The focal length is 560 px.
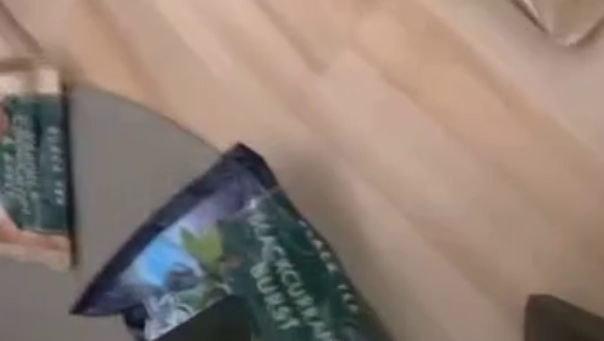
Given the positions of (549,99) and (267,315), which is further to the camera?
(267,315)

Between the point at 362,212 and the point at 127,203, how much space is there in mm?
75

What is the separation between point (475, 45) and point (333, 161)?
0.04 meters

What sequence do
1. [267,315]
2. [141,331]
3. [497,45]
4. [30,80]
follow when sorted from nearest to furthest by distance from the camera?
[497,45], [267,315], [141,331], [30,80]

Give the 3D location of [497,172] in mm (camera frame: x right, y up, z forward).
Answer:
(38, 0, 106)

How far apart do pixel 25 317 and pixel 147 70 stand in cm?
10.2

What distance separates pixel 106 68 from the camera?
6.58 inches

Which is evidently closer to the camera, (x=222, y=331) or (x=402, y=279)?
(x=222, y=331)

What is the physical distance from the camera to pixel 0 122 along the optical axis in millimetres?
186

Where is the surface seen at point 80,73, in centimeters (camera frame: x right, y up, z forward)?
(-6.5, 2.8, 17.3)

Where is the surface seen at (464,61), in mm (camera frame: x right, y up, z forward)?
(32, 21, 109)

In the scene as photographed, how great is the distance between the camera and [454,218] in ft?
0.36

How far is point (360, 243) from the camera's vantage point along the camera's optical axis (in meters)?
0.12

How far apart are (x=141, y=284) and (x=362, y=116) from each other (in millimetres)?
72

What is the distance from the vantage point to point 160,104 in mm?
156

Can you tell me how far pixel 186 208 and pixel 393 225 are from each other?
0.05 meters

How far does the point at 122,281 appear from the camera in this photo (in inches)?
5.79

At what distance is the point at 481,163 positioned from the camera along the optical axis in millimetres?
108

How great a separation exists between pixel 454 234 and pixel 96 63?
0.12 meters

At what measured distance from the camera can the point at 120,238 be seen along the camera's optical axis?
166 mm

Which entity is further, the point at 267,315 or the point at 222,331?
the point at 267,315

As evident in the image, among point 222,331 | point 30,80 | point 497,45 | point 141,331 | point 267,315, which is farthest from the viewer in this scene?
point 30,80

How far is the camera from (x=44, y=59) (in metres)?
0.18
